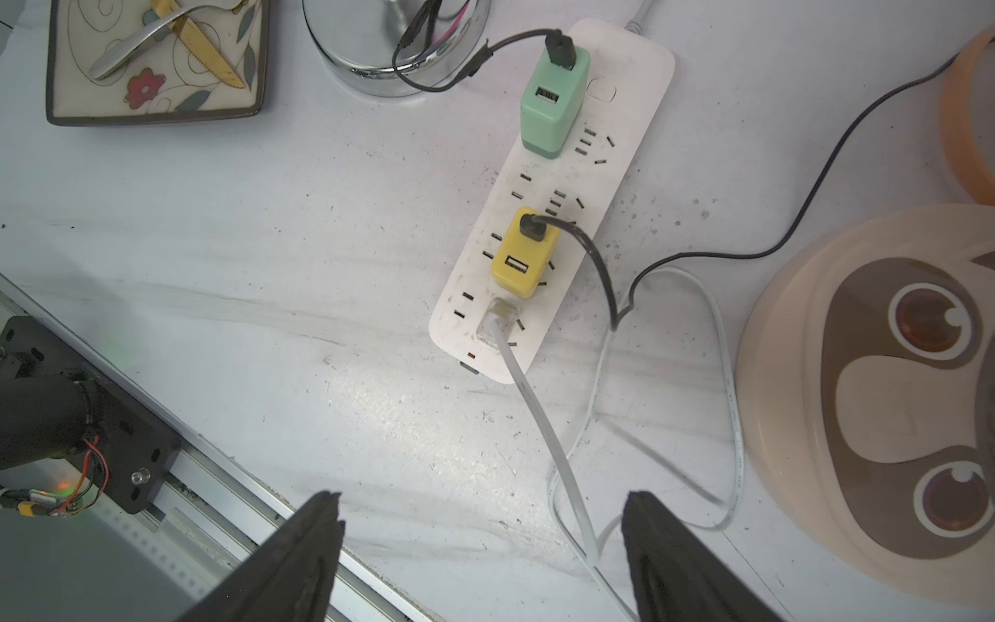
After turning the picture upside down, would the plug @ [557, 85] end up nearer the top edge than the yellow adapter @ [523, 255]? Answer: no
In the camera's view, which direction should the gripper travel to get farther from the white power strip, right or left? Answer: left
